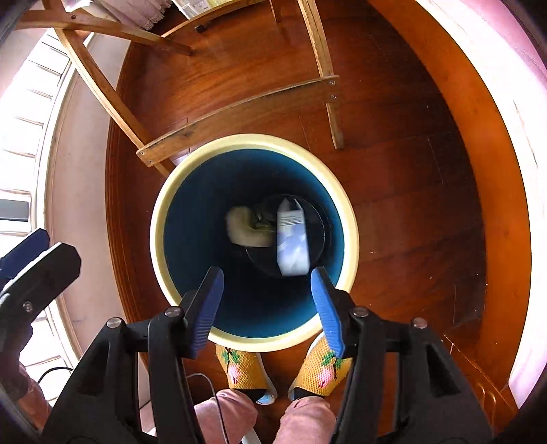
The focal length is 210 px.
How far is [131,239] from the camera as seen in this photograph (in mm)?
553

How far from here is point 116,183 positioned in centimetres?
54.4

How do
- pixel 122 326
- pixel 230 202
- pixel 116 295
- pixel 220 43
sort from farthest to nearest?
pixel 220 43, pixel 116 295, pixel 230 202, pixel 122 326

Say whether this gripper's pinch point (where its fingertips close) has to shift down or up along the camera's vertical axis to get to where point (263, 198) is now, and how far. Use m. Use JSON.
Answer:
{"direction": "up", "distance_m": 0.063}

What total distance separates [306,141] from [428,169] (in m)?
0.279

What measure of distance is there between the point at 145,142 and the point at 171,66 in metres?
0.455

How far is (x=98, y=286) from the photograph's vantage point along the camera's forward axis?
404 millimetres

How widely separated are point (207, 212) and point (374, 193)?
12.54 inches

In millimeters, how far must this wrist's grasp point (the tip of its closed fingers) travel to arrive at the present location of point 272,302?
217

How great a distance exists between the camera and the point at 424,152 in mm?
352

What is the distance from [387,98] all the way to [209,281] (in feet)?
1.679

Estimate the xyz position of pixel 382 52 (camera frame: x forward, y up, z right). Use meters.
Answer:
(0.381, 0.437, 0.311)

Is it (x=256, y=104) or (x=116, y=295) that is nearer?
(x=256, y=104)

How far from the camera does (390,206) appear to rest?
37.5 cm

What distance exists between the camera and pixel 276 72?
0.455 m

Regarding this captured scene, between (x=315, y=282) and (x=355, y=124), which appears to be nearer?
(x=315, y=282)

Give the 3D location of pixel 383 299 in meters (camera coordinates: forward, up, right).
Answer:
(0.368, -0.181, 0.243)

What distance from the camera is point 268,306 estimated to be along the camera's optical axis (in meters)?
0.303

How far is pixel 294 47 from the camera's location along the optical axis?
44.6cm

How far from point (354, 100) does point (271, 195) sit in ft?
0.973

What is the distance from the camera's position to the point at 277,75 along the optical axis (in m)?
0.454

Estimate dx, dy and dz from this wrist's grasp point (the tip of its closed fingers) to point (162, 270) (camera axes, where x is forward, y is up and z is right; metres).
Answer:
(0.093, -0.031, -0.126)

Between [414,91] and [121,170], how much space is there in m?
0.886

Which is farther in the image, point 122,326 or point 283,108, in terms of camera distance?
point 283,108

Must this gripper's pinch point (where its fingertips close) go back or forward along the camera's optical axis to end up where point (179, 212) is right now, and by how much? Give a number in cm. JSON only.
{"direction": "forward", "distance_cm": 12.5}

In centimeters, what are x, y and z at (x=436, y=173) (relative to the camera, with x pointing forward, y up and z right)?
(34.3, 8.8, 36.5)

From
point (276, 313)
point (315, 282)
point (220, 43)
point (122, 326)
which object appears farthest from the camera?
point (220, 43)
